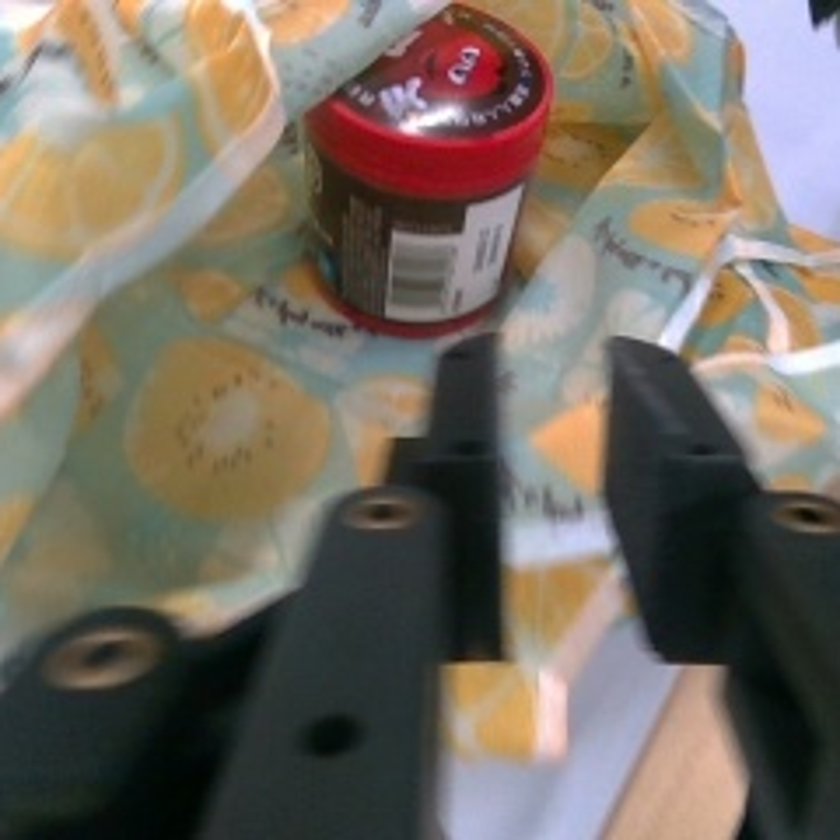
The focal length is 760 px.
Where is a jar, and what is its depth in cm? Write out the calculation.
Pixel: (421, 173)
Opposite edges: (304, 135), (523, 197)
Span in the image = √((523 − 304)² + (197 − 135)²) = 228 px
True span ≈ 5.8 cm
Depth = focal length × true span ÷ span in the image = 760 × 5.8 ÷ 228 = 19.3 cm
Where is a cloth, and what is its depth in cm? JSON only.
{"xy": [201, 421], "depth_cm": 18.3}
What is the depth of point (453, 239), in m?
0.201
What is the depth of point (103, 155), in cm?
14.0
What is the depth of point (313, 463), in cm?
19.0
